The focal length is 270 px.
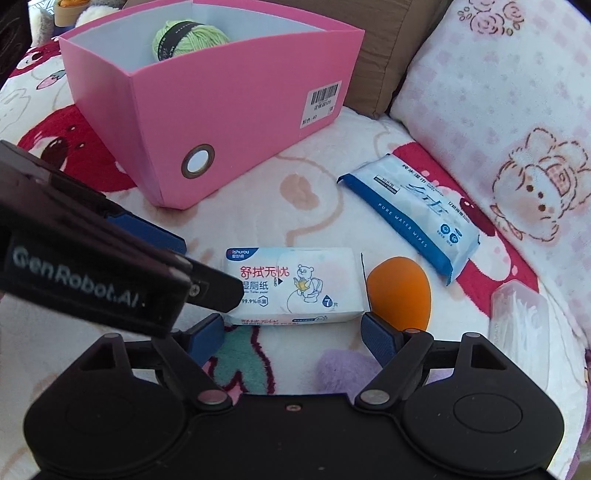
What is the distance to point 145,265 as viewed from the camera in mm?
64

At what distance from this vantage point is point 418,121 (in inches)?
10.21

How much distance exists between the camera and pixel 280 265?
0.155 m

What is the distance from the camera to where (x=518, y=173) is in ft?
0.646

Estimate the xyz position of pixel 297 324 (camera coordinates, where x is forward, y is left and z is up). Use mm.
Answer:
(153, -3, -39)

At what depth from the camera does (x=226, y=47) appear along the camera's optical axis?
0.355ft

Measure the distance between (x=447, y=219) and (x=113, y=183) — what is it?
274 mm

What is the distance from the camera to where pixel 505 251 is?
22.3 cm

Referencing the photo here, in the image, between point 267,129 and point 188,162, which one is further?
point 267,129

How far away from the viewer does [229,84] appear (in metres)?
0.130

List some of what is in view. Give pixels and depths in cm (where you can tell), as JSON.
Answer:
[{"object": "blue wipes pack", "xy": [410, 214], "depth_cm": 19.5}, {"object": "pink box", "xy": [229, 103], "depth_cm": 14.2}, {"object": "orange sponge", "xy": [401, 290], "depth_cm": 15.0}, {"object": "purple plush", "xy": [340, 373], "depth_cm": 11.9}, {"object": "small white wet-wipe pack", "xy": [292, 284], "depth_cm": 15.1}, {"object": "clear plastic case", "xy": [521, 325]}]

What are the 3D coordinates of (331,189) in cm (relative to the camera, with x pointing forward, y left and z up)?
(21.6, -3.1, 5.4)

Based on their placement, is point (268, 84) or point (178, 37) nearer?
point (268, 84)

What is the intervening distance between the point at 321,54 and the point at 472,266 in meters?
0.213

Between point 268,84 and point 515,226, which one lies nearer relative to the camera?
point 268,84

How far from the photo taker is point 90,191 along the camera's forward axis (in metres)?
0.122

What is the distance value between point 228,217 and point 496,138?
264 mm
